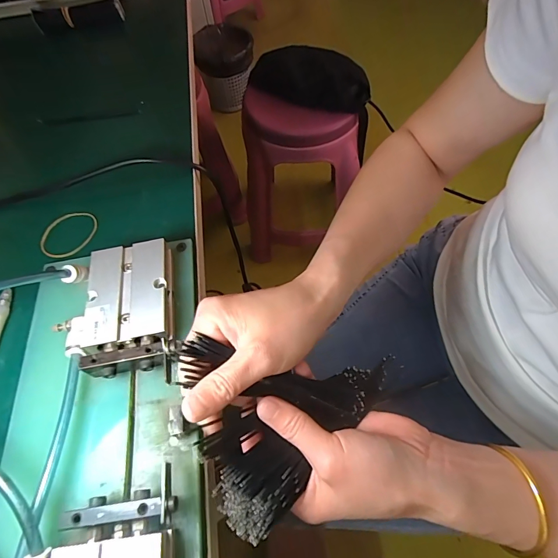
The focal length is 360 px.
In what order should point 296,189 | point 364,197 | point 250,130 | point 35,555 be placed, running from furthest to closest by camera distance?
point 296,189
point 250,130
point 364,197
point 35,555

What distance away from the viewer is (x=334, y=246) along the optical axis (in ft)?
0.855

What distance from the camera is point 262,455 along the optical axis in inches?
8.54

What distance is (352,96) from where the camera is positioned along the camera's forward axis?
777 mm

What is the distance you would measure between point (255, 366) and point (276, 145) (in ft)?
2.312

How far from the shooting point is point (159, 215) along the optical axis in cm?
31.8

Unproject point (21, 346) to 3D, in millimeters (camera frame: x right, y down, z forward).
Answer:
(-188, 49, 265)

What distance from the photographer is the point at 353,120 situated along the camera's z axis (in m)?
0.800

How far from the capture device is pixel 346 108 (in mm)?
787

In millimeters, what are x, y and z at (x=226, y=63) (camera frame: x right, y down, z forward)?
(-200, -818, 1350)

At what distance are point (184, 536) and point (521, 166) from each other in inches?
11.37

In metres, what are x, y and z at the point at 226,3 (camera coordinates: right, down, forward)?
(-0.257, -1.325, 1.703)

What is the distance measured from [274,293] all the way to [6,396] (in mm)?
198

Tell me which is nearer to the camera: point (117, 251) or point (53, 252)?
point (117, 251)

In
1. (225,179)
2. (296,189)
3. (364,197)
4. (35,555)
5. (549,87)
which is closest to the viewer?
(35,555)

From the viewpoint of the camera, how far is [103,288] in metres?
0.252

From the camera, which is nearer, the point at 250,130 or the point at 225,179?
the point at 250,130

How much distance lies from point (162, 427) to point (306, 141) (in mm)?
706

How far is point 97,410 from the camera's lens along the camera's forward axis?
232mm

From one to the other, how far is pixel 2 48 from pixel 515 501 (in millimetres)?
791

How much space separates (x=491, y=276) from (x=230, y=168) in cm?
93.3

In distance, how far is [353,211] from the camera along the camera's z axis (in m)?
0.288

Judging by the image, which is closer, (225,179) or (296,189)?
(225,179)
